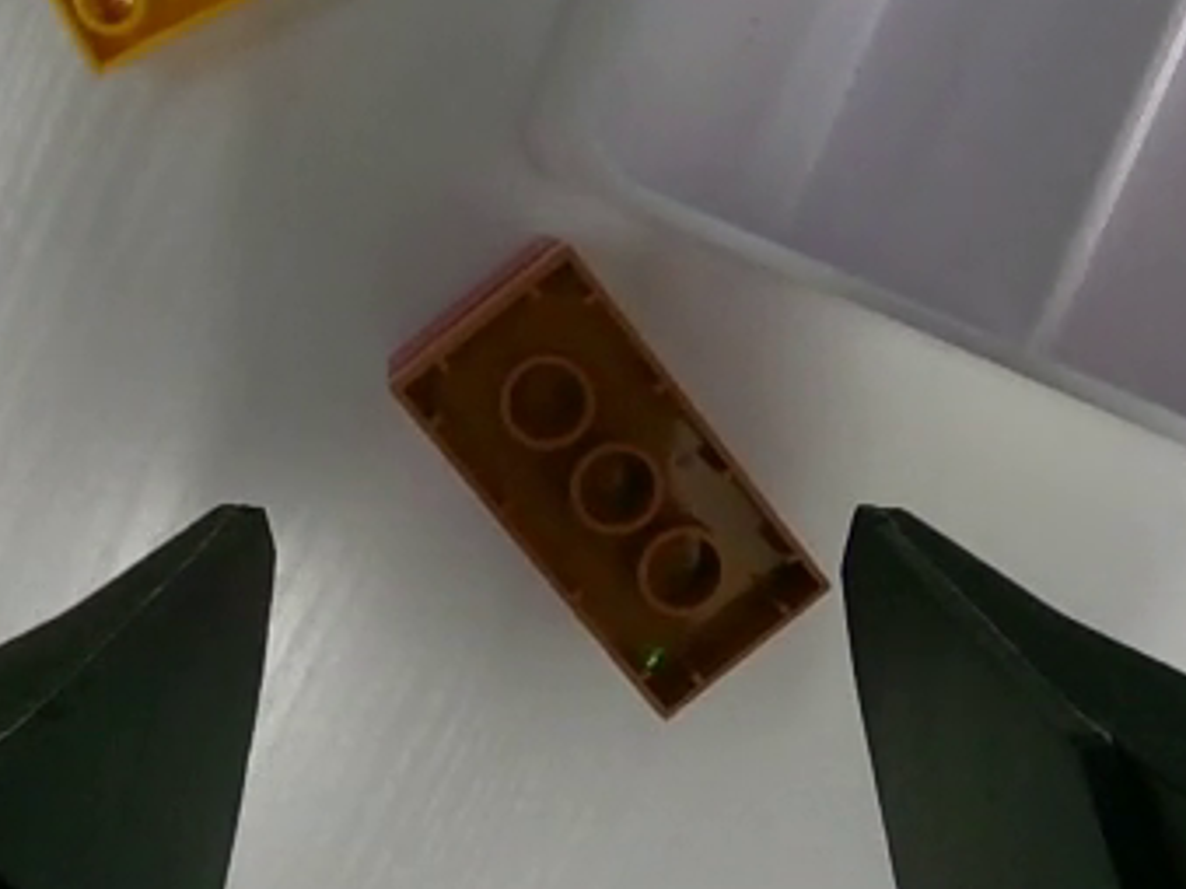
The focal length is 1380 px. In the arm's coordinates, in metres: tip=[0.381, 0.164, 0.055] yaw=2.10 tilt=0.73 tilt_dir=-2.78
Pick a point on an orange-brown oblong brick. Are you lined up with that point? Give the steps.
Orange-brown oblong brick: pixel (606, 484)
Spot straight below the gripper: (507, 463)
Error right in the image ~ 0.014 m
Error up in the image ~ -0.004 m
Image right, in the arm's axes = (cos(yaw), sin(yaw)) = (cos(2.10), sin(2.10)) = (-0.505, 0.863)
Image up, in the arm's axes = (-sin(yaw), cos(yaw)) = (-0.863, -0.505)
Move = error right * image right + error up * image up = 0.014 * (-0.505, 0.863) + (-0.004) * (-0.863, -0.505) = (-0.004, 0.014) m
Target = tip + move = (0.381, 0.164) + (-0.004, 0.014) = (0.377, 0.178) m
Distance to move = sqrt((-0.004)**2 + 0.014**2) = 0.015 m
Lined up (within 0.02 m)? 0.015 < 0.02, so yes
